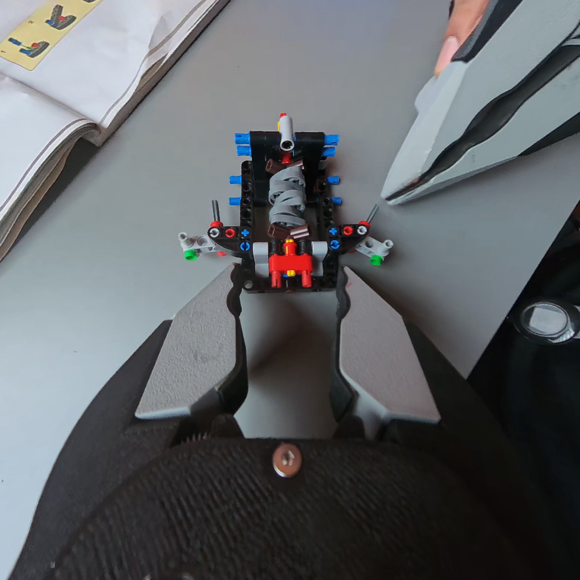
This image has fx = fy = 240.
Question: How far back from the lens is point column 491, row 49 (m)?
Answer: 0.100m

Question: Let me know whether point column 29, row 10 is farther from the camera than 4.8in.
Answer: yes

